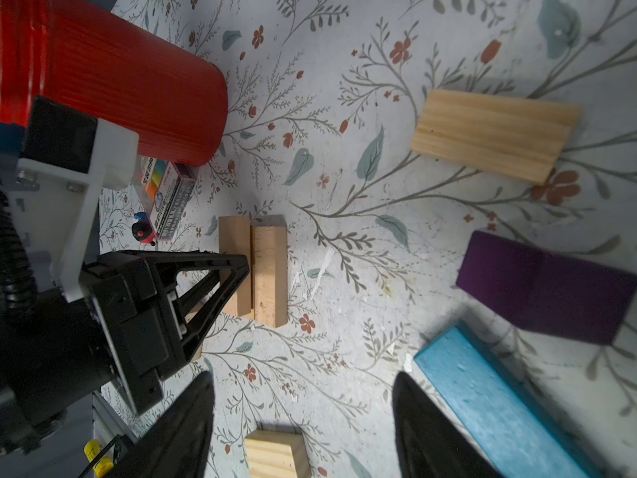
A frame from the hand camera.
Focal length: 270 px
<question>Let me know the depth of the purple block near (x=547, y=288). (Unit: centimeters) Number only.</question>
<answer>10.4</answer>
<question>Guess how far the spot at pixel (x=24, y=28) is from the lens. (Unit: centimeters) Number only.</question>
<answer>15.0</answer>
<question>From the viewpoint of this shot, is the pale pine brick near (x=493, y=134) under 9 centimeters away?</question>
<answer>no</answer>
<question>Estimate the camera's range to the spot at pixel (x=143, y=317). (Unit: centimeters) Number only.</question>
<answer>13.2</answer>
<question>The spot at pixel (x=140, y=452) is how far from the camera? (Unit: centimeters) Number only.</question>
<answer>5.9</answer>
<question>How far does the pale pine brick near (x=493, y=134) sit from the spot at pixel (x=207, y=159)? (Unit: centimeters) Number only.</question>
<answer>25.7</answer>
